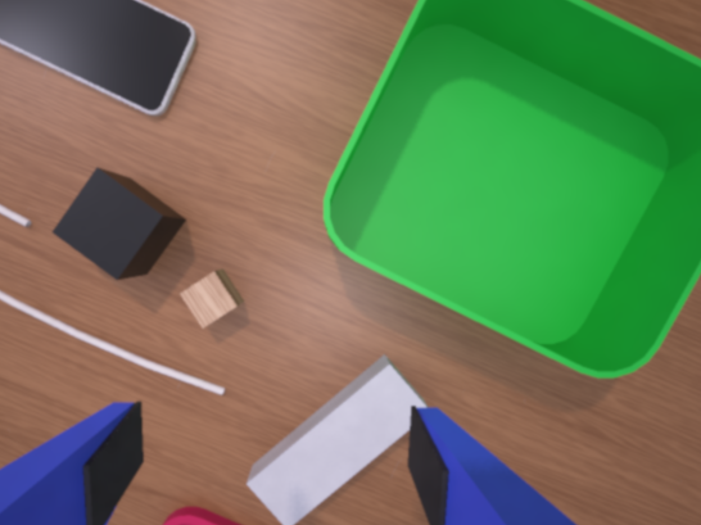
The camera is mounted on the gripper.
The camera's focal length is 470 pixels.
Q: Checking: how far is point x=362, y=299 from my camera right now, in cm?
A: Around 34.5 cm
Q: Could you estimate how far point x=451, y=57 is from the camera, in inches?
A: Around 13.3 in
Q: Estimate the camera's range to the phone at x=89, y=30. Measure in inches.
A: Around 12.6 in
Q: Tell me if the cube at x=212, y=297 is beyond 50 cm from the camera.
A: No
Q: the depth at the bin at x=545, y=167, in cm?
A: Around 34.4 cm
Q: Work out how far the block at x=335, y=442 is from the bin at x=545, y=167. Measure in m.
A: Around 0.240 m
